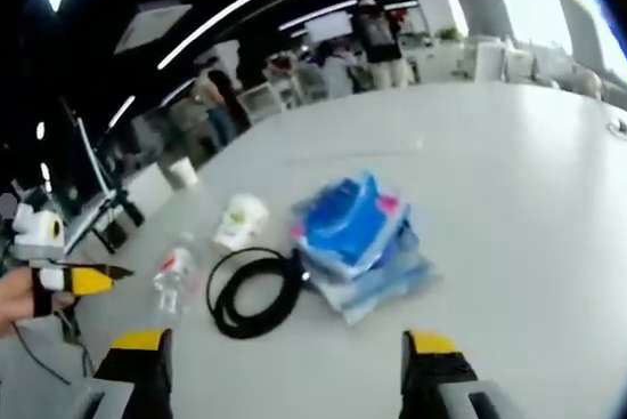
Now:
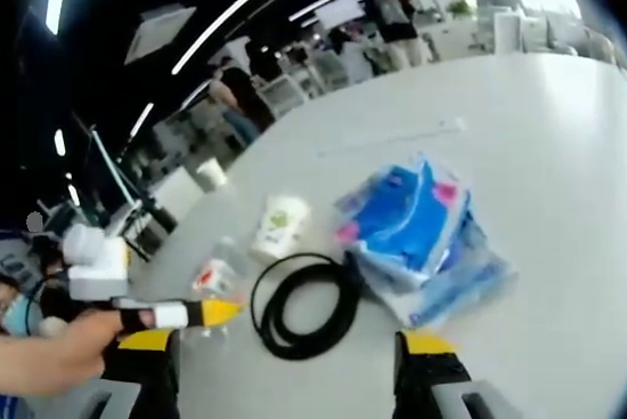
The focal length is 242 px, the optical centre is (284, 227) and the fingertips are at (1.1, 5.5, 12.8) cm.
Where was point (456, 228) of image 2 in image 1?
[393, 233]
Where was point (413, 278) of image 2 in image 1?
[346, 271]
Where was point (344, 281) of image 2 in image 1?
[289, 273]
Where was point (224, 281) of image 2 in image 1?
[186, 266]
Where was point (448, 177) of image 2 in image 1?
[392, 190]
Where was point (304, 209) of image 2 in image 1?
[263, 210]
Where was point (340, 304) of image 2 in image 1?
[283, 292]
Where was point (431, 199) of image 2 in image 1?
[372, 207]
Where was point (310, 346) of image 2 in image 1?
[254, 327]
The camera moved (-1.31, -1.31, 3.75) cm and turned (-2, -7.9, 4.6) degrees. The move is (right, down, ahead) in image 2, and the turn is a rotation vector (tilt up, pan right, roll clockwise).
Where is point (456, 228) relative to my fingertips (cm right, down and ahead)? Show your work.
Same point in image 1: (393, 233)
Lens distortion: too large to triangulate
Depth by eye ≈ 18.6 cm
Right of the camera ≈ 16.2 cm
Down from the camera ≈ 0.1 cm
Offset = (right, down, depth) − fingertips = (16.2, 0.1, 18.6) − (1.1, 5.5, 12.8) = (15.1, -5.4, 5.8) cm
Would the fingertips close on that exact spot? no
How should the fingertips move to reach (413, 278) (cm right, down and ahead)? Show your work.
Same point in image 1: (346, 271)
Lens distortion: too large to triangulate
Depth by eye ≈ 17.1 cm
Right of the camera ≈ 10.3 cm
Down from the camera ≈ 4.0 cm
Offset = (right, down, depth) − fingertips = (10.3, 4.0, 17.1) − (1.1, 5.5, 12.8) = (9.2, -1.5, 4.3) cm
Would the fingertips close on that exact spot? no
